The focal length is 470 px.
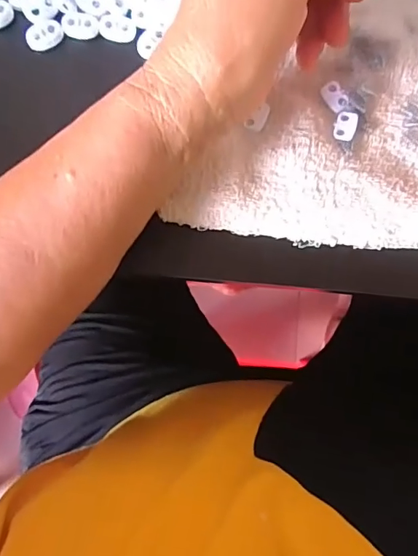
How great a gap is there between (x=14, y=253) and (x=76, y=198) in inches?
1.58

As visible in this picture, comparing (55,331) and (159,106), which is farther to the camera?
(55,331)

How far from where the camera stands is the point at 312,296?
39.59 inches

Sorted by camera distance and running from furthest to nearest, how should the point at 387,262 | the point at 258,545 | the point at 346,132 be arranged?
1. the point at 387,262
2. the point at 346,132
3. the point at 258,545

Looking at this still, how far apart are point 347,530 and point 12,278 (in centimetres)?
19.8

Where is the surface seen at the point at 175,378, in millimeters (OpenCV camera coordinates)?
(-34, 105, 490)

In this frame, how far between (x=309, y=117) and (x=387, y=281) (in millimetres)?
339

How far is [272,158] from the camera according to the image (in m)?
0.276

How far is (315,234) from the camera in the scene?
0.906 feet

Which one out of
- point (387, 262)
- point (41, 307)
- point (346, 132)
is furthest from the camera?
point (387, 262)

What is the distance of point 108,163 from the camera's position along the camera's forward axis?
0.222m

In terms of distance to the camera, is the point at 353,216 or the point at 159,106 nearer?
the point at 159,106

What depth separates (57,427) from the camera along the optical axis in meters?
0.449

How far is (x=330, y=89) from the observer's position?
0.928ft

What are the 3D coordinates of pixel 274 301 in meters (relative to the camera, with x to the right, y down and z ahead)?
(0.143, 0.051, 0.999)

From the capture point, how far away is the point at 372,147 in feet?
0.912

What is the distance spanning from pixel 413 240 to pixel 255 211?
3.77 inches

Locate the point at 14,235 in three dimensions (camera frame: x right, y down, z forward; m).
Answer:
(-0.091, -0.020, 0.231)

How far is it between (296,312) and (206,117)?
0.822 metres

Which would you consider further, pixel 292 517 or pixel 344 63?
pixel 344 63

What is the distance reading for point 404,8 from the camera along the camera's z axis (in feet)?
0.953

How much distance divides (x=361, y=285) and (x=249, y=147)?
35.0cm

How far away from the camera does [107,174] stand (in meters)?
0.224
